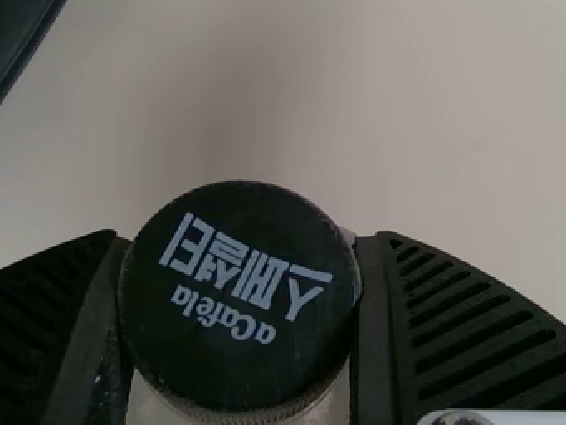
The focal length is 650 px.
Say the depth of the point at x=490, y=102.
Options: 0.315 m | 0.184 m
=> 0.315 m
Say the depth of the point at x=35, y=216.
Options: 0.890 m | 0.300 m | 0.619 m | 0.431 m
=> 0.300 m
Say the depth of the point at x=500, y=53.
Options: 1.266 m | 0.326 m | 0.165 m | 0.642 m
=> 0.326 m
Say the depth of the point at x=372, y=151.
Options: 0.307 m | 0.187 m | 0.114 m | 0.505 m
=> 0.307 m
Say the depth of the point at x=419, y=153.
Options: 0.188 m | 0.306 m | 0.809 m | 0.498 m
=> 0.306 m
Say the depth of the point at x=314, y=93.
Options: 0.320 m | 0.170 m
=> 0.320 m
